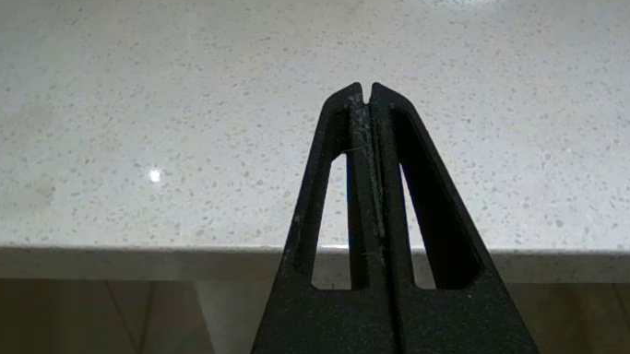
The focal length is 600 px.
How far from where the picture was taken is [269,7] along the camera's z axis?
0.488m

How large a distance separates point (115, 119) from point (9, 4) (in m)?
0.174

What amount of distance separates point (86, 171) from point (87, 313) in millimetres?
518

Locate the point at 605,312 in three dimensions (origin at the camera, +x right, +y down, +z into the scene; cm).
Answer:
(62.0, 28.8, 129.1)

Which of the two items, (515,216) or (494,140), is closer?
(515,216)

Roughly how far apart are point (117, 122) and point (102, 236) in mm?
91

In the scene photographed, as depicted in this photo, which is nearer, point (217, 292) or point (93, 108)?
point (93, 108)

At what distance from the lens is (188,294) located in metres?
1.279

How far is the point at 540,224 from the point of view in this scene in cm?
35.5

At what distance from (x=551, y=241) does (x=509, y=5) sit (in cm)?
24.1

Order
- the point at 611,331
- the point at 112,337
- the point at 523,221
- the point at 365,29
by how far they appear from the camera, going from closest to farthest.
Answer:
the point at 523,221
the point at 365,29
the point at 112,337
the point at 611,331

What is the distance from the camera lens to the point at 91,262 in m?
0.348

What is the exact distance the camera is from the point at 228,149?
38.5 centimetres

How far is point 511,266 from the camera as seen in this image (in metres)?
0.353

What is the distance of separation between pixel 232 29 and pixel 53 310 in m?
0.427

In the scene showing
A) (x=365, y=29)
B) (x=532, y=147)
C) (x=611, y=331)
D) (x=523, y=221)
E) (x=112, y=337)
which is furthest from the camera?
(x=611, y=331)

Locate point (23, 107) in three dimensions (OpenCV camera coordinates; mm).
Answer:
(-199, -47, 405)

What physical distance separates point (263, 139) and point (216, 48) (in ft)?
0.338

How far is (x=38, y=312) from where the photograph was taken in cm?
65.5

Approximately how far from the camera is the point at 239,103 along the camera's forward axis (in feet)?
1.356

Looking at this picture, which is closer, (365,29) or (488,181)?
(488,181)

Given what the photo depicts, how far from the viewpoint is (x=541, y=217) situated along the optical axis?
0.358m

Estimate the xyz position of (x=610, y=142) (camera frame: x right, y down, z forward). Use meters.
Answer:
(0.199, -0.023, 0.401)
